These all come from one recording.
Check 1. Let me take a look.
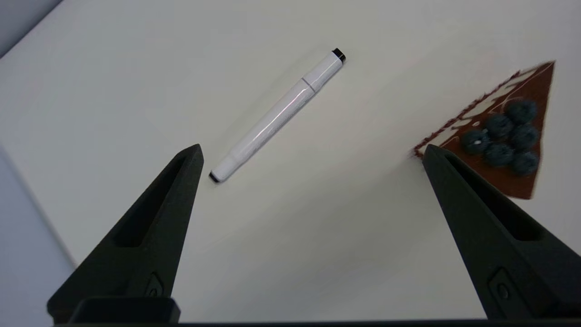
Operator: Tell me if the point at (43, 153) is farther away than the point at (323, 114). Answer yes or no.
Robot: Yes
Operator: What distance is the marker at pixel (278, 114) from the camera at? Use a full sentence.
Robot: The camera sees the marker at pixel (278, 114) at a depth of 0.253 m.
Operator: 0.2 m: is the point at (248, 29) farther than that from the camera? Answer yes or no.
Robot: Yes
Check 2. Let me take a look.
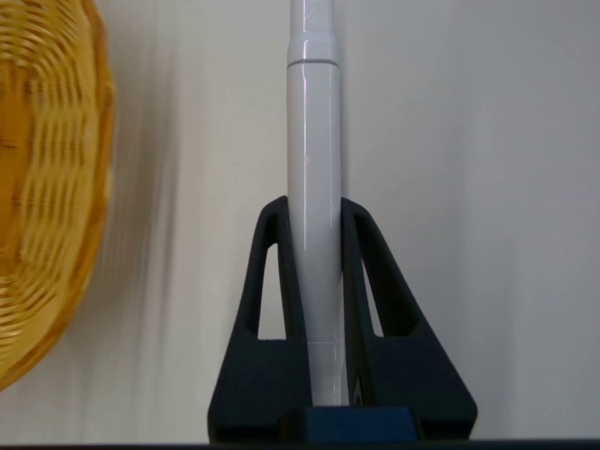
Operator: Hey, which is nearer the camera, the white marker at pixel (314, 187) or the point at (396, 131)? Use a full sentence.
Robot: Of the white marker at pixel (314, 187) and the point at (396, 131), the one in front from the camera's view is the white marker at pixel (314, 187).
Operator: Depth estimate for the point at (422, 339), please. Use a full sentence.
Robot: The depth of the point at (422, 339) is 0.082 m.
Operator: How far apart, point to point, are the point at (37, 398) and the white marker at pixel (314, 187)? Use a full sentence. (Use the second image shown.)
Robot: The vector from the point at (37, 398) to the white marker at pixel (314, 187) has a length of 0.144 m.
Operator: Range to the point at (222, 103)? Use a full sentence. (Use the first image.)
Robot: The camera is separated from the point at (222, 103) by 0.268 m.
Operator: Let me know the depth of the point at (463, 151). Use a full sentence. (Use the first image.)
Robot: Relative to the camera, the point at (463, 151) sits at a depth of 0.196 m.
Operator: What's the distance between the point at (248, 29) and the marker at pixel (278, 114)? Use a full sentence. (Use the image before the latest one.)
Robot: The point at (248, 29) and the marker at pixel (278, 114) are 0.083 m apart.
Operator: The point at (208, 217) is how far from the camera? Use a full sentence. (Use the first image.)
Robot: The point at (208, 217) has a depth from the camera of 0.276 m.
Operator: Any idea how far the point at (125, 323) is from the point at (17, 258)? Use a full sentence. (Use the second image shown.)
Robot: The 3D distance between the point at (125, 323) and the point at (17, 258) comes to 0.054 m.
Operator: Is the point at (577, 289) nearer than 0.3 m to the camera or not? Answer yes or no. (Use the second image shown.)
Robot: Yes
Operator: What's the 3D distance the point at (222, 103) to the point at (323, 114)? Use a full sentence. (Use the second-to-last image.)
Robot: The distance separating the point at (222, 103) and the point at (323, 114) is roughly 0.093 m.
